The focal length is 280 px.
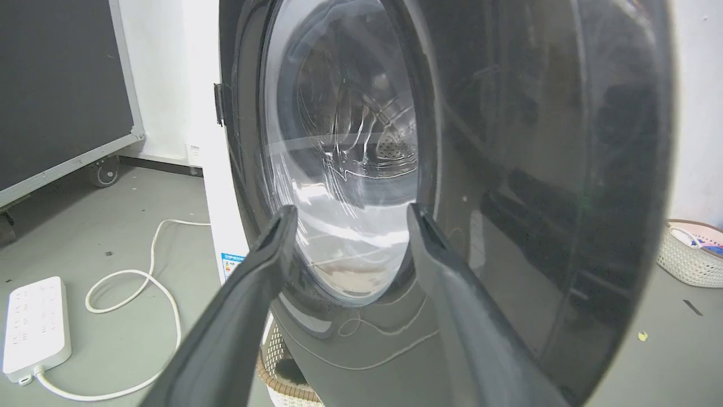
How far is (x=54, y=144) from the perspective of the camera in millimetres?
759

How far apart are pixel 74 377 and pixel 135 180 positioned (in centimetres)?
83.2

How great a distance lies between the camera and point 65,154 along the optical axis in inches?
31.43

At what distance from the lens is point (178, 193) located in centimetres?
104.4

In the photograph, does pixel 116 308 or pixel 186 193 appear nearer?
pixel 116 308

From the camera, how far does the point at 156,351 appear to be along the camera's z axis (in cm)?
53.4

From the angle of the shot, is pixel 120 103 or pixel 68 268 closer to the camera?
pixel 68 268

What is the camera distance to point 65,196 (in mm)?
949

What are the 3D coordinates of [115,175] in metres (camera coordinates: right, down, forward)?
(-0.946, -0.084, 1.042)

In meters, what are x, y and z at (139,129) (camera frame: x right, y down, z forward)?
(-0.856, -0.266, 1.052)

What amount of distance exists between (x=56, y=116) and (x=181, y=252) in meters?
0.539

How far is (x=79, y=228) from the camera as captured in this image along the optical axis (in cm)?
81.4

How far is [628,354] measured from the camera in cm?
65.0

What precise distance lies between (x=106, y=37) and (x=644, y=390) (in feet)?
5.775

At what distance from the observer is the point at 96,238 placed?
78.8 centimetres

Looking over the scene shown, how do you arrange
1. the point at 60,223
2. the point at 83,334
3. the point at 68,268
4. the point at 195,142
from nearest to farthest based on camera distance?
1. the point at 83,334
2. the point at 68,268
3. the point at 60,223
4. the point at 195,142

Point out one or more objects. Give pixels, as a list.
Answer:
- white power strip (34,329)

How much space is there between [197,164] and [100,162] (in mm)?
326
